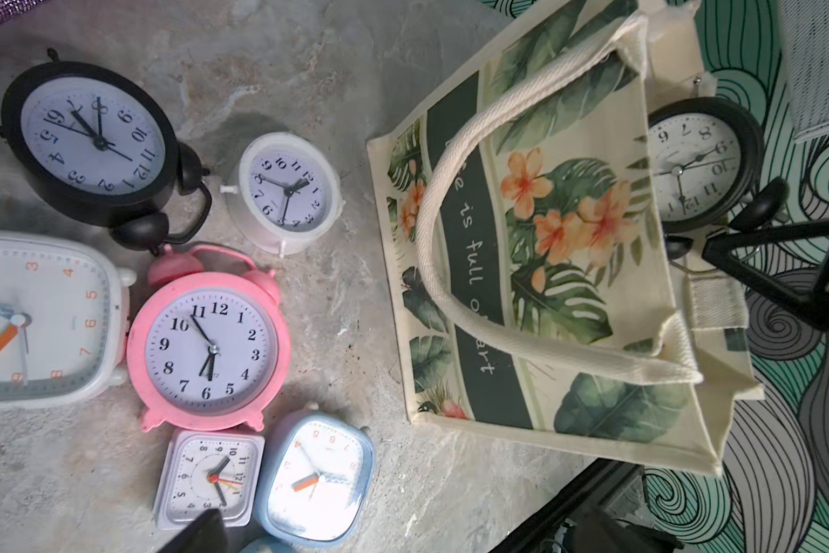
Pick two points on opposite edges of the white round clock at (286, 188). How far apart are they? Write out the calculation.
True span ≈ 9.3 cm
Edges: (239, 227), (325, 157)
Apparent span = √((325 - 239)² + (227 - 157)²) = 111 px
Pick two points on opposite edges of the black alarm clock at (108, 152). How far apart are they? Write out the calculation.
True span ≈ 9.2 cm
Edges: (54, 207), (157, 104)
Apparent span = √((157 - 54)² + (207 - 104)²) = 146 px
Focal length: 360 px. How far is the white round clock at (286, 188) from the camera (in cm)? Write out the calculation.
Depth = focal length × true span / apparent span = 360 × 9.3 / 111 = 30.2 cm
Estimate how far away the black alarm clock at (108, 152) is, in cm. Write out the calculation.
Depth = focal length × true span / apparent span = 360 × 9.2 / 146 = 22.7 cm
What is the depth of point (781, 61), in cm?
49.6
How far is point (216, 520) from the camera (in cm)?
8.7
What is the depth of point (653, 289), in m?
0.20
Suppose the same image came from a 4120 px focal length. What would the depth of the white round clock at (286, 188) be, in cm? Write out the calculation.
Depth = focal length × true span / apparent span = 4120 × 9.3 / 111 = 345.2 cm
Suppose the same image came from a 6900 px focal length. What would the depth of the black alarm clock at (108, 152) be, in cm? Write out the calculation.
Depth = focal length × true span / apparent span = 6900 × 9.2 / 146 = 434.8 cm
